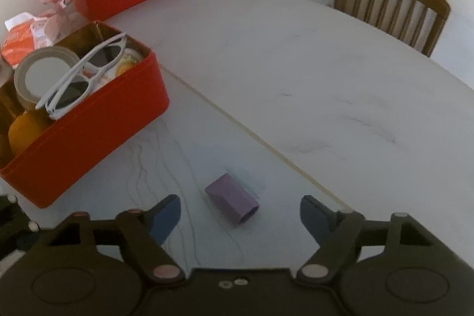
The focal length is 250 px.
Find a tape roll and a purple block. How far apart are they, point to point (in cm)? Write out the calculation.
Tape roll: pixel (46, 72), depth ≈ 18.4 cm
Purple block: pixel (232, 202), depth ≈ 17.0 cm
Offset across the image ≈ 21.6 cm
Depth offset = 18.4 - 17.0 = 1.4 cm
Straight-line distance = √(offset across the image² + depth offset²) = √(21.6² + 1.4²) = 21.6 cm
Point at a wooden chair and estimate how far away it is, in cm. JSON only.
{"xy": [392, 5], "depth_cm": 71.7}
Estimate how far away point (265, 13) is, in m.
0.375
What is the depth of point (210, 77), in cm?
27.6
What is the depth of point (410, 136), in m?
0.212
